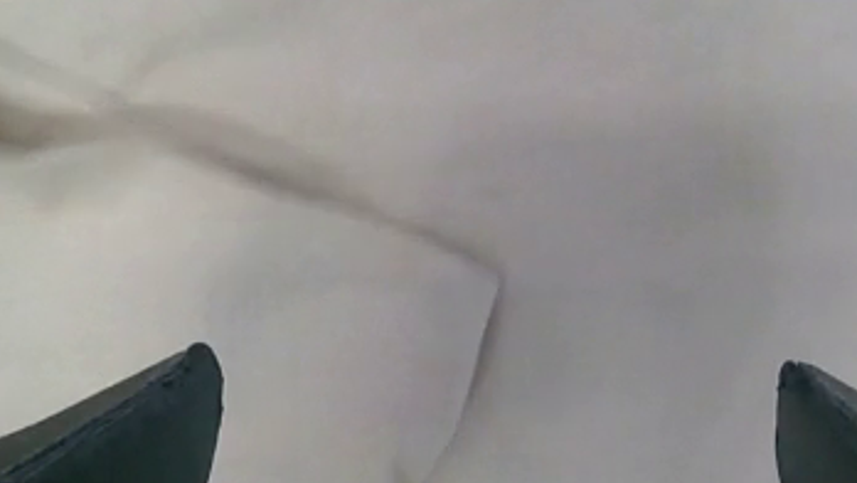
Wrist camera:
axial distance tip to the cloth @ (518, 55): 124 millimeters
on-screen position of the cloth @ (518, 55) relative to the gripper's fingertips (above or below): above
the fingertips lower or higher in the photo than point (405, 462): higher
